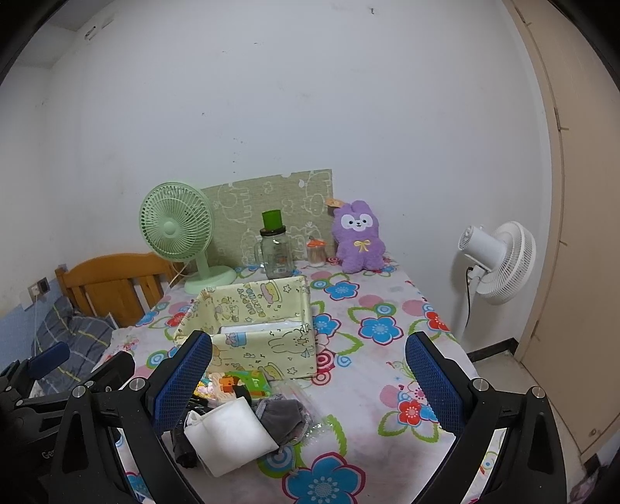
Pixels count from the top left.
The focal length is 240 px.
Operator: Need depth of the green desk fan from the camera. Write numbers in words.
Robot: Fifty-one centimetres
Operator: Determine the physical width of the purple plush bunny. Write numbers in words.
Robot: Twelve centimetres
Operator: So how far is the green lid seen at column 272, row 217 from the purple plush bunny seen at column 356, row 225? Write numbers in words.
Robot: Twenty-three centimetres
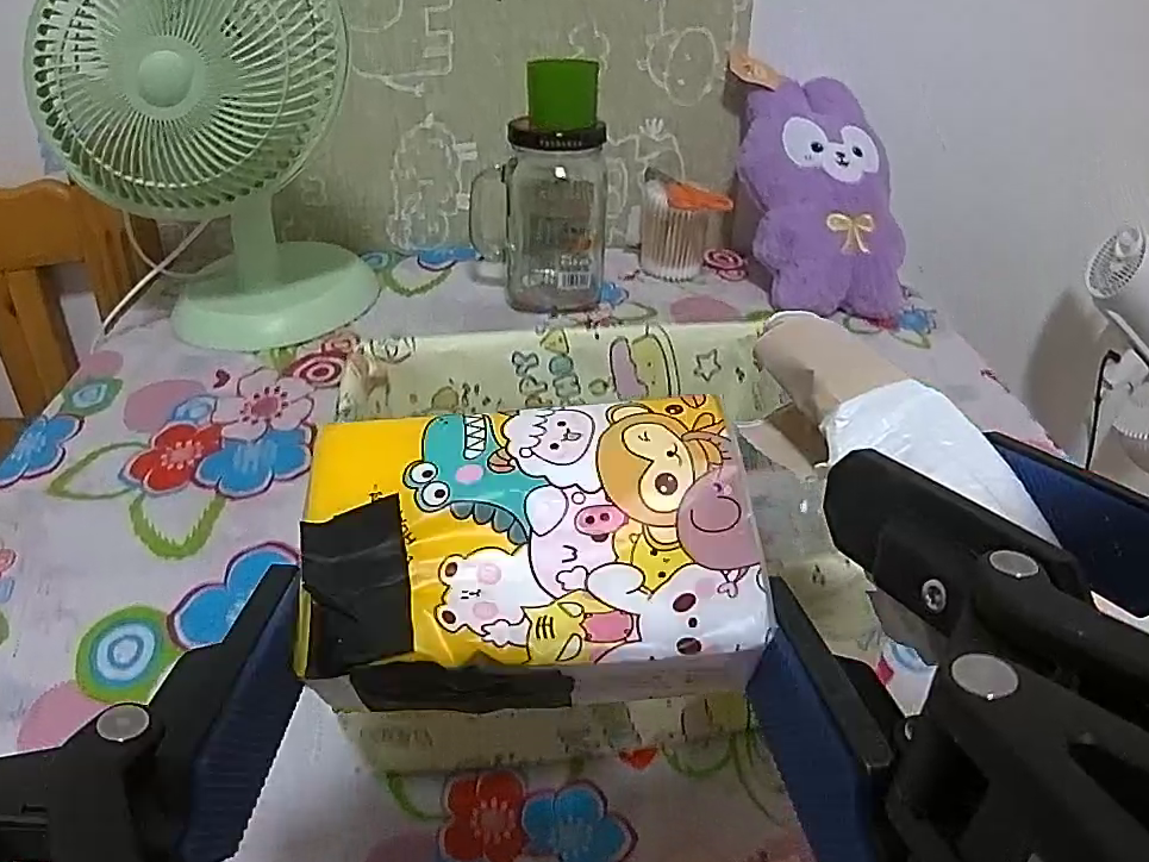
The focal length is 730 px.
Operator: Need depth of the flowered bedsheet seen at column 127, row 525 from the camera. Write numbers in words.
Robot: Thirty-five centimetres
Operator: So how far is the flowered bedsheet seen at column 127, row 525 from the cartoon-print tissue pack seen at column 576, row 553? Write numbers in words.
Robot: Thirty-three centimetres
